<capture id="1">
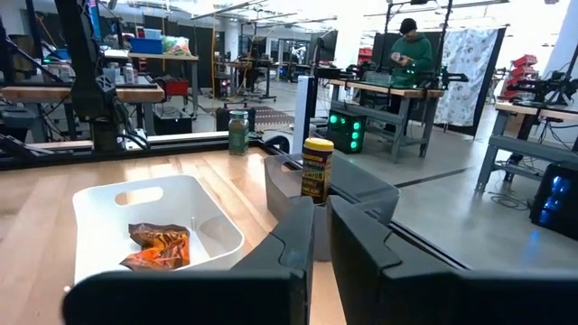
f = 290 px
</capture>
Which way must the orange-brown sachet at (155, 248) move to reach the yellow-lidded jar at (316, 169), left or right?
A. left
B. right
B
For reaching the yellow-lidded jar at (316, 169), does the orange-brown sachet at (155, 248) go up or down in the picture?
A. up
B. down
A
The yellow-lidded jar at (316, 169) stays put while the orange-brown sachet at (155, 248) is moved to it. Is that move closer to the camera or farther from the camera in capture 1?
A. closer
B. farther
B
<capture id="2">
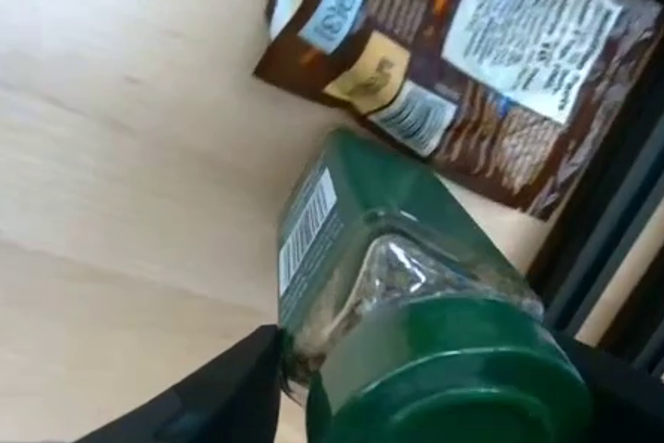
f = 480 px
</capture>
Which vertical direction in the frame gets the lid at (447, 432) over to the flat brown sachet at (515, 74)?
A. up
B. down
A
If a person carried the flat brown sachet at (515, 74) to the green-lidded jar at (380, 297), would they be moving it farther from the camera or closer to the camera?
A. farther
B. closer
B
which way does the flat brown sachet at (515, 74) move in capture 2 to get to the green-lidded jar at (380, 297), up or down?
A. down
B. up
A
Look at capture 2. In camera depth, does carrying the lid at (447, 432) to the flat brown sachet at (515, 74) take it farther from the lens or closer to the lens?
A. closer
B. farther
B
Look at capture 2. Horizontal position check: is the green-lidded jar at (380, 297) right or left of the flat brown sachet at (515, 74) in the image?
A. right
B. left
B
